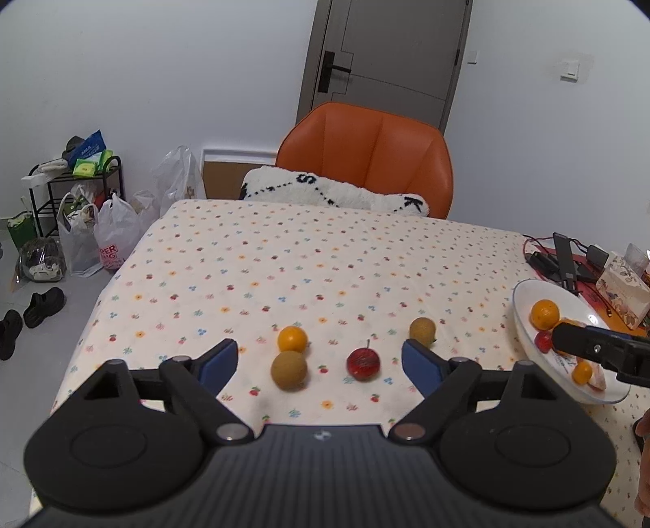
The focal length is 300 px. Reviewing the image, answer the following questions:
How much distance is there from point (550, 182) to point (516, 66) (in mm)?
610

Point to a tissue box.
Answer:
(624, 291)

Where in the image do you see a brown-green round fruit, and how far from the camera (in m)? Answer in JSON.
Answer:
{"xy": [289, 371], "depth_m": 0.198}

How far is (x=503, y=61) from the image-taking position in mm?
1018

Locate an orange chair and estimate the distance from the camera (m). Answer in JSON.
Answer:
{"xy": [366, 154], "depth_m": 0.793}

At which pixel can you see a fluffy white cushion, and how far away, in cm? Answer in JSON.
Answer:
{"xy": [333, 193], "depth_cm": 72.6}

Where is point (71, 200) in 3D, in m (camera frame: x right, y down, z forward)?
(-1.347, -0.387, 1.179)

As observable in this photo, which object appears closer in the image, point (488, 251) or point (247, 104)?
point (488, 251)

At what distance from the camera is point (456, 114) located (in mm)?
1468

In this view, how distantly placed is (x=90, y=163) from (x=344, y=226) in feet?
5.083

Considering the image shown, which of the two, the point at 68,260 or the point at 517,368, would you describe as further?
the point at 68,260

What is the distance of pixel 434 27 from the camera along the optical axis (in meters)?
1.204

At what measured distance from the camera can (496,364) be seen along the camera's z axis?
10.00 inches

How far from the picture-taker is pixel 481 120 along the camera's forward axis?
126.8 cm

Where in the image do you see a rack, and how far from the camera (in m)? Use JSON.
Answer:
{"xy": [105, 177], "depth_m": 1.227}

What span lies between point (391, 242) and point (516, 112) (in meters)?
1.200

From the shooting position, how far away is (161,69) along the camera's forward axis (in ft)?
3.790

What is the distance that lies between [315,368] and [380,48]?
66.13 inches

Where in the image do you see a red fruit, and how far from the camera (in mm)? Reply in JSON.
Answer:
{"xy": [364, 364], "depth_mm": 218}

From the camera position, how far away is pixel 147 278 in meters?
0.273

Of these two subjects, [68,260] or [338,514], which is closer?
[338,514]

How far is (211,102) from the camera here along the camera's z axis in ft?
4.375

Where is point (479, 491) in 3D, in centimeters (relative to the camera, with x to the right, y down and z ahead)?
(2.8, 4.0, 3.8)
